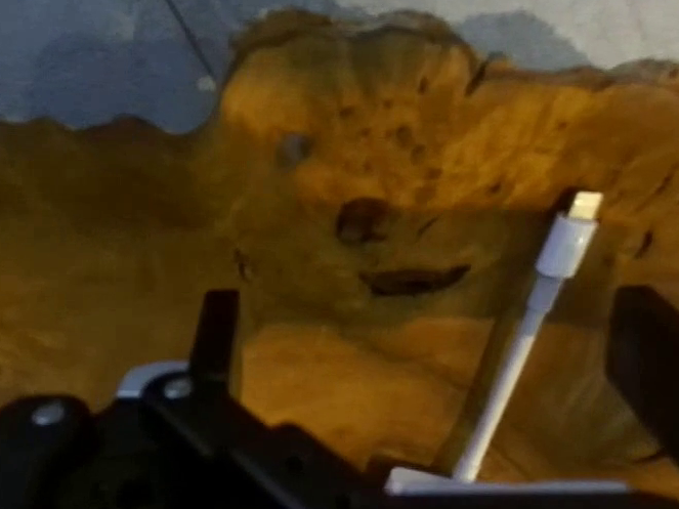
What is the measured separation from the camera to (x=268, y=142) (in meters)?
0.146

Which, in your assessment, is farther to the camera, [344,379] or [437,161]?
[344,379]

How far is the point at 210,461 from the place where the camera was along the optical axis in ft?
0.314

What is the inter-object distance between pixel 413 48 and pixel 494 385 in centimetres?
8.8

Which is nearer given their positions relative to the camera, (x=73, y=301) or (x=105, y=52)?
(x=73, y=301)

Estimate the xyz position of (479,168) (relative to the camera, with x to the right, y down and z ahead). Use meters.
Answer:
(0.028, -0.017, 0.152)

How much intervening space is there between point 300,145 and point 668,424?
0.086m

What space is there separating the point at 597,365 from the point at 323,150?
84 mm

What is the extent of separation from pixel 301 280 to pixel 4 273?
0.217 feet

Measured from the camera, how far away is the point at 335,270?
0.557ft

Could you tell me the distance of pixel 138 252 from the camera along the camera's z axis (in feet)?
0.544

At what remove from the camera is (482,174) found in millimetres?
153

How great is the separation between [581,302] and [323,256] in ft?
0.193

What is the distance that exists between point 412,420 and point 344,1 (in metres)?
0.109

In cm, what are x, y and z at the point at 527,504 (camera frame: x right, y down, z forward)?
(2.3, 3.1, 9.6)

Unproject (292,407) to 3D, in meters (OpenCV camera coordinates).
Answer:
(-0.012, 0.039, 0.191)

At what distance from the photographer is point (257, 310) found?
17.7 cm

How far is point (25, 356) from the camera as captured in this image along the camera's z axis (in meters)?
0.171

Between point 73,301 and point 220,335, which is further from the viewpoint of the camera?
point 73,301

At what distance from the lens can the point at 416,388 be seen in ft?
0.629

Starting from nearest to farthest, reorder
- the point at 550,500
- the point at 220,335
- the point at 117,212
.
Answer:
the point at 550,500 → the point at 220,335 → the point at 117,212

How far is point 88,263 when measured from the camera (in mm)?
165

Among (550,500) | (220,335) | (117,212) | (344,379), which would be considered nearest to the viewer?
(550,500)
